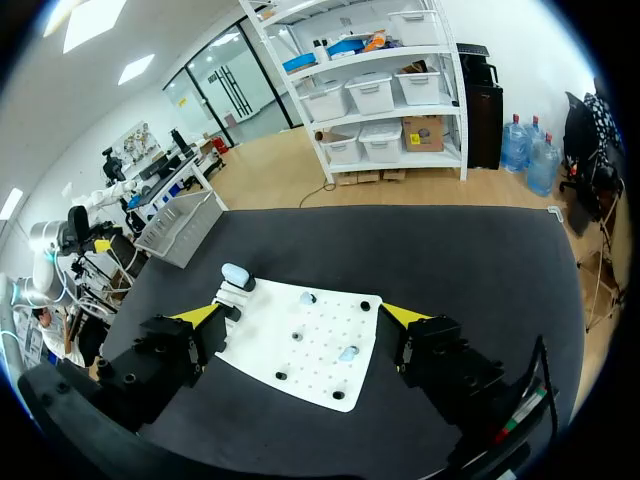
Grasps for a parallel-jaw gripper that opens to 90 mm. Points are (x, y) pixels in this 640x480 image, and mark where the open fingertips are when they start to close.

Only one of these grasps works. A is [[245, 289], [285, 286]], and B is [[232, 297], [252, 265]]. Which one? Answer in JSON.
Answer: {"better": "B", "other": "finger_hits_object"}

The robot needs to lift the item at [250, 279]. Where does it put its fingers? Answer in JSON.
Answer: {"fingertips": [[226, 281], [260, 279]]}

